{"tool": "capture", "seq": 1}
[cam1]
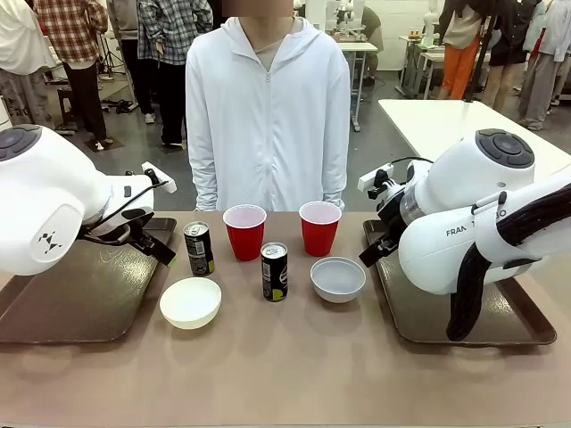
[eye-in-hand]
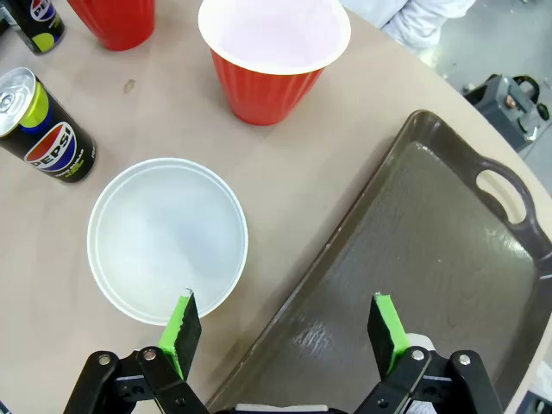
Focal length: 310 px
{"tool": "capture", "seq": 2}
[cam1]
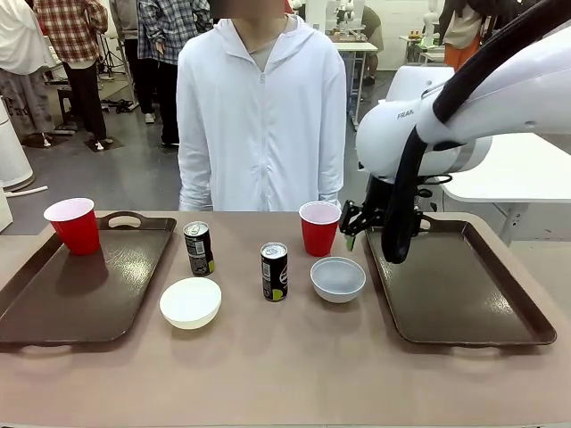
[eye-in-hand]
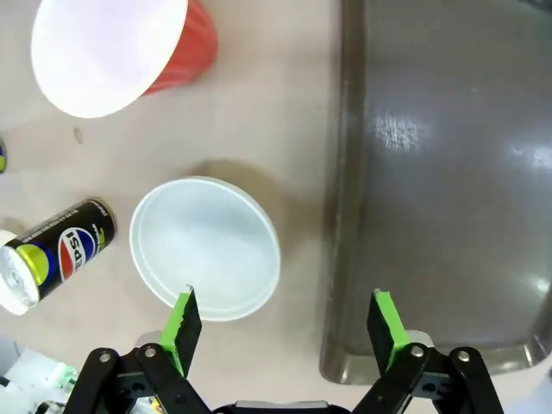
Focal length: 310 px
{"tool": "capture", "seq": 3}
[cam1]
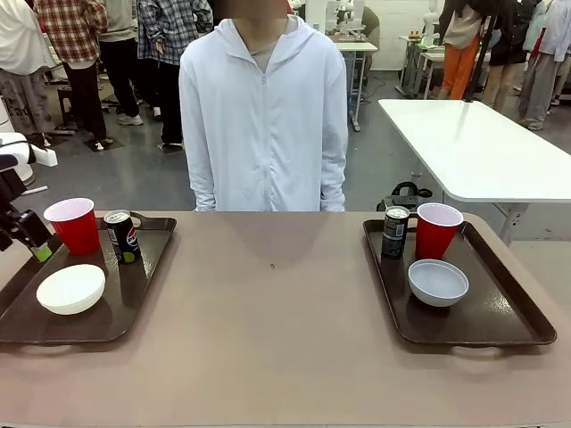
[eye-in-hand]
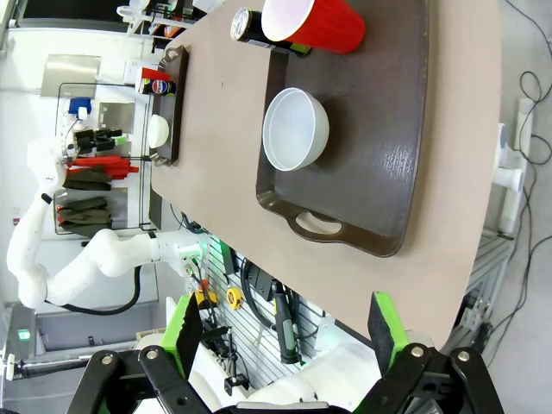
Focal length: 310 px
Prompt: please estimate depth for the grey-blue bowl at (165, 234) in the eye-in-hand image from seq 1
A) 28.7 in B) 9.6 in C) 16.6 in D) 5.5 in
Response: B)

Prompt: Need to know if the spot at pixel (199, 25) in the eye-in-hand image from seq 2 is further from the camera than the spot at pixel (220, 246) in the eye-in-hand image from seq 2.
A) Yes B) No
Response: B)

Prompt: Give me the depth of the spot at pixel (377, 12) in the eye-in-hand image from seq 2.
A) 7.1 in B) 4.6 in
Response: A)

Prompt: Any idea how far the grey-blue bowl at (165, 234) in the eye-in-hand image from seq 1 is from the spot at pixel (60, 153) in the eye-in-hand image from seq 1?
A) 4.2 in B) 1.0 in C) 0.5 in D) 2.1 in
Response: A)

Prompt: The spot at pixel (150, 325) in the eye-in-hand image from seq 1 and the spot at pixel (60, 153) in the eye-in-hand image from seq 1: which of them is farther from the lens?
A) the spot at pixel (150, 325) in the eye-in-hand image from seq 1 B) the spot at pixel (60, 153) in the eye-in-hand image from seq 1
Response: A)

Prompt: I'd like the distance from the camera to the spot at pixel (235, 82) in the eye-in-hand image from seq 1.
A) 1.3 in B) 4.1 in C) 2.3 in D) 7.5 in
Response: D)

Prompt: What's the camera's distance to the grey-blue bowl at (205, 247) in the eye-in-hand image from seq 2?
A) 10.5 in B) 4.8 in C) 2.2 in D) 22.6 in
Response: A)

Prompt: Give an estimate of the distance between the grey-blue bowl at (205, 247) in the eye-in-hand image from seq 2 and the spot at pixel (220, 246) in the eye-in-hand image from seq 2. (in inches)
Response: 0.5 in

